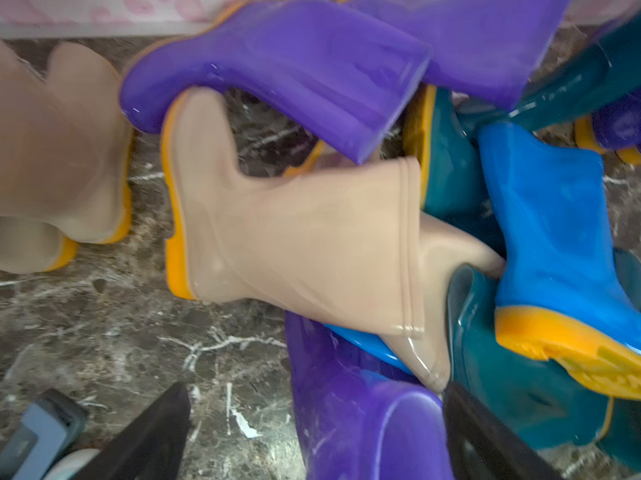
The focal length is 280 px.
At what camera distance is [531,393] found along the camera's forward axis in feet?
1.010

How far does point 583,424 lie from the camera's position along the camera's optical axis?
332 millimetres

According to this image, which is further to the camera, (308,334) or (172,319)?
(172,319)

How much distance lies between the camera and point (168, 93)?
0.312 m

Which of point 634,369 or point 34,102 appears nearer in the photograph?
point 34,102

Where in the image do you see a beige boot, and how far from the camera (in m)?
(291, 238), 0.280 m

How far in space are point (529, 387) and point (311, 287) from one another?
0.258 m

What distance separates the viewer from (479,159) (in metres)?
0.391

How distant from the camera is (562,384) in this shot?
323 mm

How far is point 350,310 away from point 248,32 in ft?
1.057

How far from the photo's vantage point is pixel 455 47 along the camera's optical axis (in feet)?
1.096

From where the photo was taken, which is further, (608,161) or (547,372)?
(608,161)

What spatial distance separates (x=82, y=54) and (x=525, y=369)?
61.5cm

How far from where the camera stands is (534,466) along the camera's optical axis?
0.203 ft

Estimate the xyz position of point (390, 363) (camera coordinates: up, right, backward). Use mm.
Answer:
(-131, 78, -320)

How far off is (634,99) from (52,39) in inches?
33.48

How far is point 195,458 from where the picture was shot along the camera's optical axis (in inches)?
12.89

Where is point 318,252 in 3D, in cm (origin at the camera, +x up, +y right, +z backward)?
(-1.2, -0.3, -28.1)
